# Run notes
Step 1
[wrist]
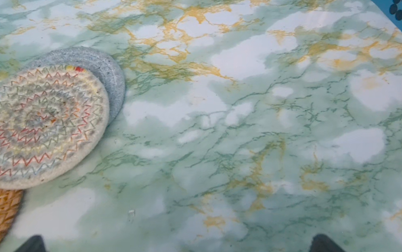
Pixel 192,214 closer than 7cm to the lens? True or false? False
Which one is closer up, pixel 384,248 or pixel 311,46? pixel 384,248
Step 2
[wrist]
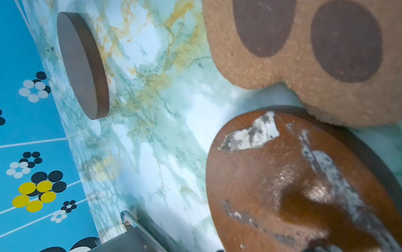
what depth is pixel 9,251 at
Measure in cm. 66.7
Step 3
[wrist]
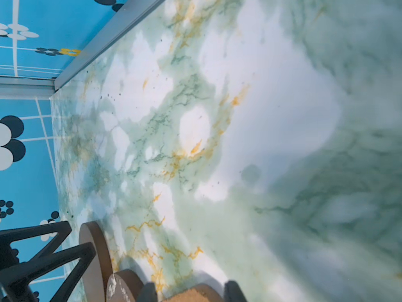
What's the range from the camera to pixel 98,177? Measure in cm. 28.9
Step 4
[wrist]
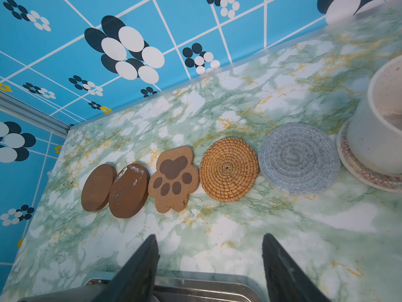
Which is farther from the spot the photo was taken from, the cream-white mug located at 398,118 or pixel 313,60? pixel 313,60
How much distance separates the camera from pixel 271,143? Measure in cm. 26.7
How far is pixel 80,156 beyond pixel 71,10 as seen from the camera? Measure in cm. 19.6
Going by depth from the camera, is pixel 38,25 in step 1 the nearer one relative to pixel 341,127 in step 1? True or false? False
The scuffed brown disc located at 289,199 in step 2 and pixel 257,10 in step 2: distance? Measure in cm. 7.1
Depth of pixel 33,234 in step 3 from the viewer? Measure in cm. 28.7
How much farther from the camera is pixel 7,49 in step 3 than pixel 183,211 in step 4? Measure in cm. 5.9
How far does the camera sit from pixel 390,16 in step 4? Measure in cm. 25.6
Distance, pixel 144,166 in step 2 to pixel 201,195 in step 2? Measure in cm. 9.6
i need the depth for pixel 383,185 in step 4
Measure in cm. 18.6
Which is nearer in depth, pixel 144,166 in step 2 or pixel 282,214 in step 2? pixel 282,214 in step 2
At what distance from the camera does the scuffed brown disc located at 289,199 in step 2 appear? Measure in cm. 8.6
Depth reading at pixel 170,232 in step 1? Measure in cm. 17.1
